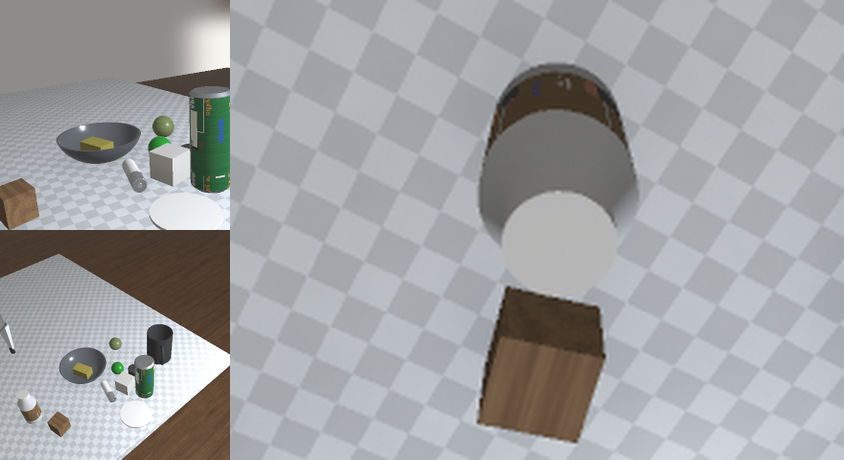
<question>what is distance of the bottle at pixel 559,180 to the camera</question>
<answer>22.1 centimetres from the camera.</answer>
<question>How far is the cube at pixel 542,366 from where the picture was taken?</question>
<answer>It's 31.4 centimetres away.</answer>
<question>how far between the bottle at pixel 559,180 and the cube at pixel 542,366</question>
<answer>I'd say 11.2 centimetres.</answer>
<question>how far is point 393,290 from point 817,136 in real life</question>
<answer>I'd say 17.7 centimetres.</answer>
